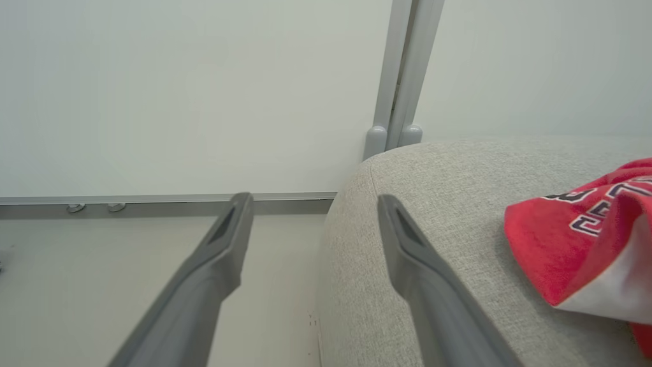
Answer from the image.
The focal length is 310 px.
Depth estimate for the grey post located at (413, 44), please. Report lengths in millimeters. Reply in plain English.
Its depth is about 574 millimeters.
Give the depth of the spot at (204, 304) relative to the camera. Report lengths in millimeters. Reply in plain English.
Approximately 71 millimeters.
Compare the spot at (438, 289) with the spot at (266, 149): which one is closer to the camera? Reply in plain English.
The spot at (438, 289), I think.
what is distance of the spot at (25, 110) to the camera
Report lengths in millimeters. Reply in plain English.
Estimated at 542 millimeters.
